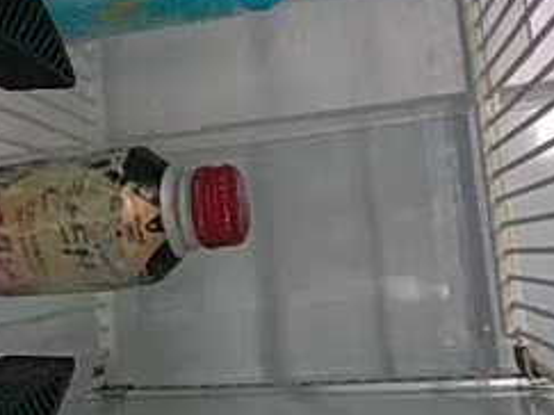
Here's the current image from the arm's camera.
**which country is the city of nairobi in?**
nairobi is in kenya.

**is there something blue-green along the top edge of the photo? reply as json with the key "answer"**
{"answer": "yes"}

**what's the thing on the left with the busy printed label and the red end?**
a bottle

**Distance of the red-capped bottle @ (x=64, y=226) from the lens?**
Estimated at 20.2 centimetres.

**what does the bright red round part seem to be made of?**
plastic

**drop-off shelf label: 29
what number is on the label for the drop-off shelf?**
29

